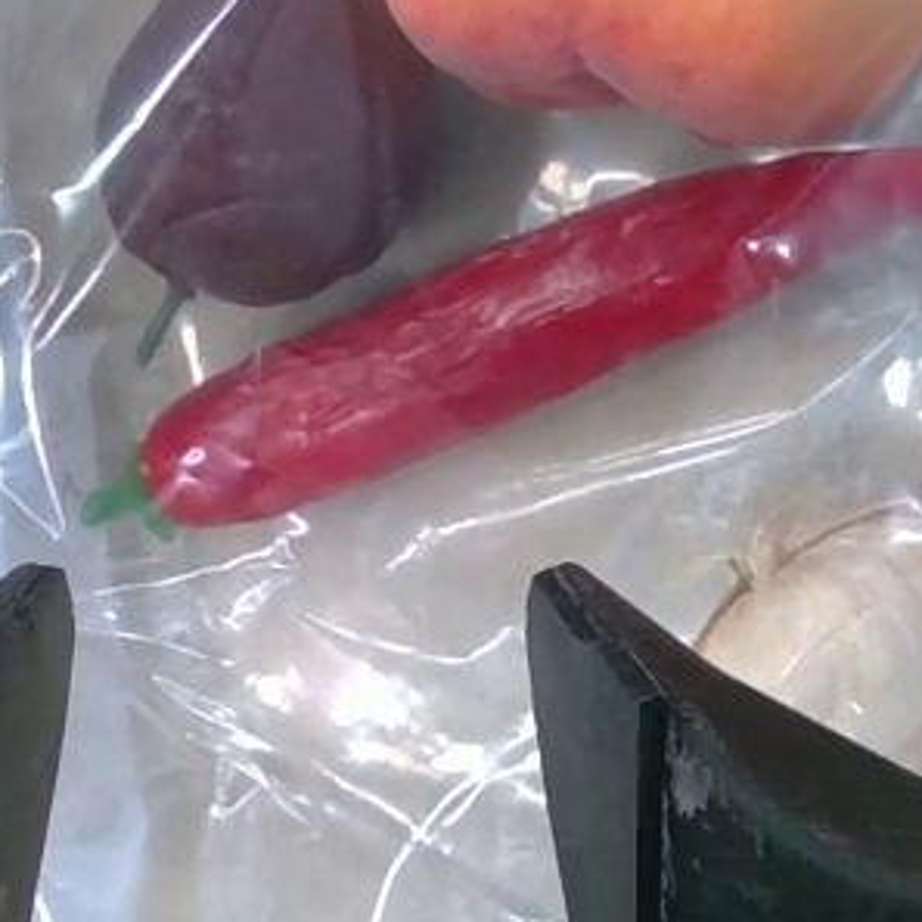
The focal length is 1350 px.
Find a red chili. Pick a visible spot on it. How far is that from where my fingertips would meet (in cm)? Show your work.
Where the fingertips would meet: at (297, 592), depth ≈ 15.0 cm
Red chili: at (572, 299), depth ≈ 21.2 cm
Forward = object depth − fingertip depth = 21.2 − 15.0 = 6.2 cm
Right of the fingertips ≈ 4.3 cm
Down from the fingertips ≈ -3.9 cm
Straight-line distance = √(forward² + right² + down²) = √(6.2² + 4.3² + (-3.9)²) = 8.5 cm
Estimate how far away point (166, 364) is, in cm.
26.5
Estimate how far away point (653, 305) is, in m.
0.209
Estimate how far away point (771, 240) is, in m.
0.200
